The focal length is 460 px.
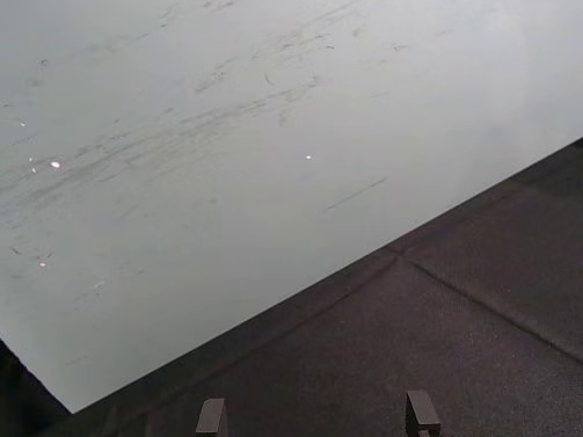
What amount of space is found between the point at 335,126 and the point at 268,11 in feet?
0.575

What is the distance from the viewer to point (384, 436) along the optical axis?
0.311 metres

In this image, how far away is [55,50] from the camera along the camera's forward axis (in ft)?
1.921

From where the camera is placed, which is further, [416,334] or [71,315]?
[71,315]

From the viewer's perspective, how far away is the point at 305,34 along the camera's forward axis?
62.3 cm

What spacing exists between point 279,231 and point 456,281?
30.0 centimetres

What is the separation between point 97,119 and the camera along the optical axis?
601 mm

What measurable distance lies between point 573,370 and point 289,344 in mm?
252

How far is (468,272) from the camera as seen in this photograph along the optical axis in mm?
438

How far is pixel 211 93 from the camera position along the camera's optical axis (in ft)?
2.023

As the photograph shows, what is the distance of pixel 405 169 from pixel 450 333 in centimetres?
36.7

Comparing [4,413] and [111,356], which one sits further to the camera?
[111,356]

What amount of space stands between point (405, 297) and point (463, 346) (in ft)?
0.319

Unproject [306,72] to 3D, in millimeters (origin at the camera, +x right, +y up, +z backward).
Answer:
(21, 198, -632)

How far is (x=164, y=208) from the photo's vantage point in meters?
0.634

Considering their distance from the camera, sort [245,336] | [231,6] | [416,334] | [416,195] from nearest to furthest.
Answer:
1. [416,334]
2. [245,336]
3. [231,6]
4. [416,195]

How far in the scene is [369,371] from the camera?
0.376 m

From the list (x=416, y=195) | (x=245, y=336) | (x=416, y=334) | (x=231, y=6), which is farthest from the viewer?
(x=416, y=195)

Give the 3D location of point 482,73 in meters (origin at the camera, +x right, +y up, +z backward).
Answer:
(0.288, 0.218, -0.693)

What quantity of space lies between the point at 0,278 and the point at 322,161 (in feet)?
1.532

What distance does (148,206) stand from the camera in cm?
63.0

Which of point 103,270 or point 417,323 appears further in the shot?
point 103,270

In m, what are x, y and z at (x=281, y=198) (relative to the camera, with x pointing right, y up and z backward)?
(-0.015, 0.028, -0.666)
